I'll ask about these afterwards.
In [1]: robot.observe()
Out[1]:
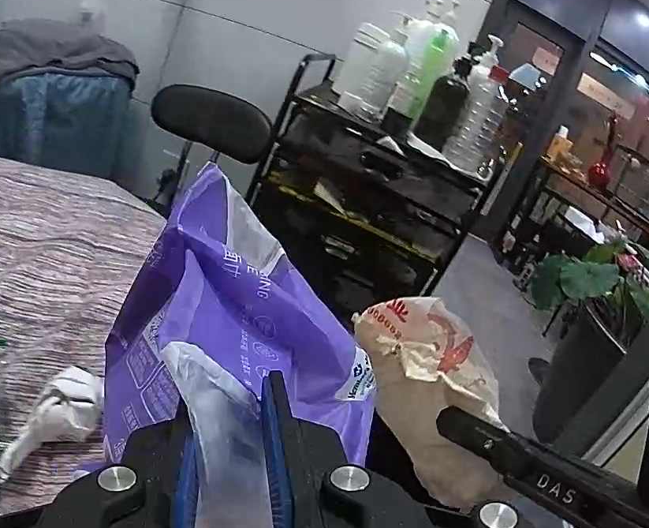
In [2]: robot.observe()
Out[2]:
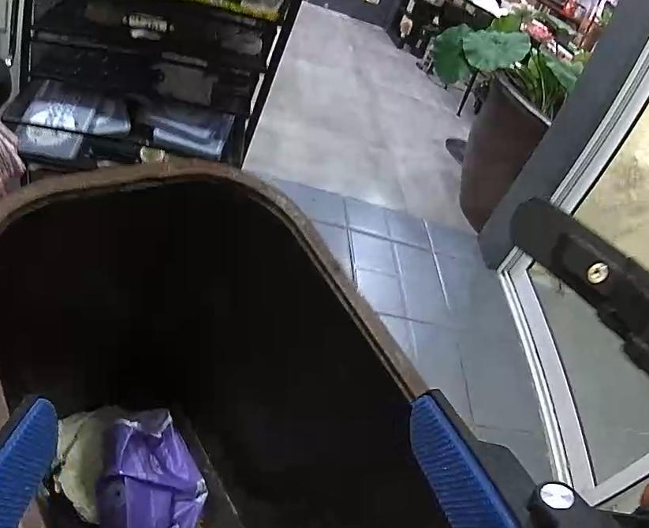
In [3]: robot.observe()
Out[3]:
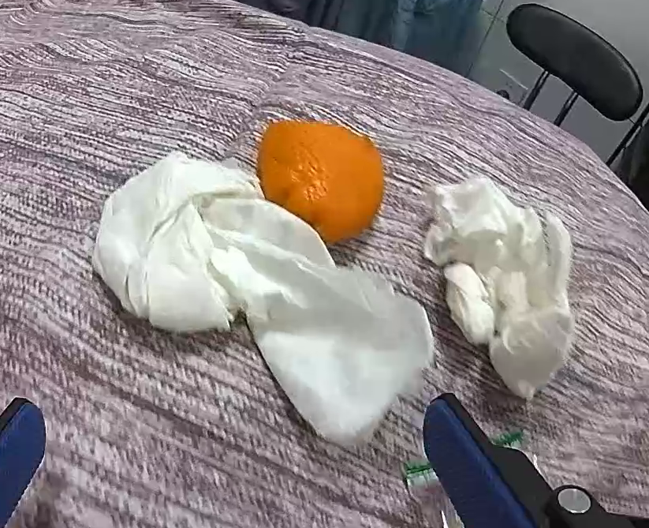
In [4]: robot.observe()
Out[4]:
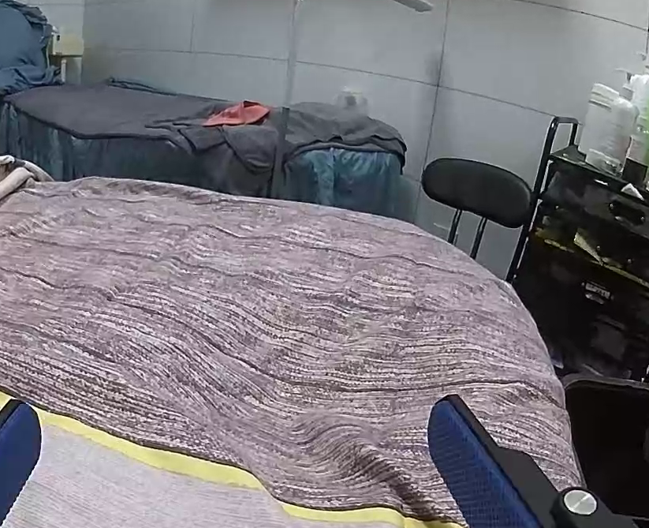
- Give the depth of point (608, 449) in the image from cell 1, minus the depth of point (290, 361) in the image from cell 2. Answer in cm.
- 102.5 centimeters
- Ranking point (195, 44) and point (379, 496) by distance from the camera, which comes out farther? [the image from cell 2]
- point (195, 44)
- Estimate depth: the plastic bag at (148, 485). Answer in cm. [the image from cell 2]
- approx. 36.5 centimeters
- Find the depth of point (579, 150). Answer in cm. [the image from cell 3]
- approx. 31.7 centimeters
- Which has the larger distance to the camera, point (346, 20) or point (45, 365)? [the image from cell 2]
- point (346, 20)
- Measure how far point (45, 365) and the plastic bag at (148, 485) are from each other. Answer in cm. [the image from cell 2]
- approx. 13.6 centimeters
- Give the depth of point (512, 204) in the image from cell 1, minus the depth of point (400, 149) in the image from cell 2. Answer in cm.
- 198.5 centimeters
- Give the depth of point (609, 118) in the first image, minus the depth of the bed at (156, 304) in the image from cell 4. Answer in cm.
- 337.3 centimeters
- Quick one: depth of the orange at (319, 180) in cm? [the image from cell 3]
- approx. 18.3 centimeters
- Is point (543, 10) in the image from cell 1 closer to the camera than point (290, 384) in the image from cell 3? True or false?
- false
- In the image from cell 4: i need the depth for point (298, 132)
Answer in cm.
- approx. 103.8 centimeters
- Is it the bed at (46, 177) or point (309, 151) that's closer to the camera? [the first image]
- the bed at (46, 177)
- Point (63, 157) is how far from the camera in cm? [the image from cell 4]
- approx. 135.8 centimeters
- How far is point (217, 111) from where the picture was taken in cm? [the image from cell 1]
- approx. 102.8 centimeters
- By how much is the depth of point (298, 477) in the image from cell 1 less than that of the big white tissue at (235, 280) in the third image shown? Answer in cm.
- 7.4 centimeters
